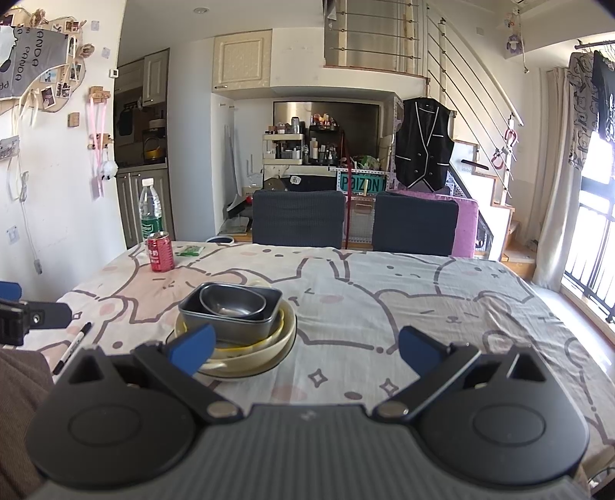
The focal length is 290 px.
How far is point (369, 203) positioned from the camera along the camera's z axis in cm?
218.8

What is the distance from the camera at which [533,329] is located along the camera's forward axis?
447 millimetres

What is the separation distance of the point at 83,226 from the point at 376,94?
217.4 centimetres

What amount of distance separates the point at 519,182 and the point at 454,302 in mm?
2763

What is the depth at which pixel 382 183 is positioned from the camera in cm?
212.5

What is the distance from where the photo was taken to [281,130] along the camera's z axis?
7.094ft

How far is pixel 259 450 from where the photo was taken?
0.045 metres

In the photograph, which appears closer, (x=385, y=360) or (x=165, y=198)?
(x=385, y=360)

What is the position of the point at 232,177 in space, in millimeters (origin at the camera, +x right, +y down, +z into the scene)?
(-721, -806, 2616)

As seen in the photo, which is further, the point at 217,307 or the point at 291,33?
the point at 291,33

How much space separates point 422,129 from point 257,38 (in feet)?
4.739

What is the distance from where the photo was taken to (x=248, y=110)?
2.392m

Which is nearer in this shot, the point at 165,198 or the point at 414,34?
the point at 414,34

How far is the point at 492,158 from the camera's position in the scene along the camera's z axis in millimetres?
1907

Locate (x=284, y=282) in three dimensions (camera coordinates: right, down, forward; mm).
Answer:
(-52, 49, 641)

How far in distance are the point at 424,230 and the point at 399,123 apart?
1.146 meters

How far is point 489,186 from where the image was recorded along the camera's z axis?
6.564 ft
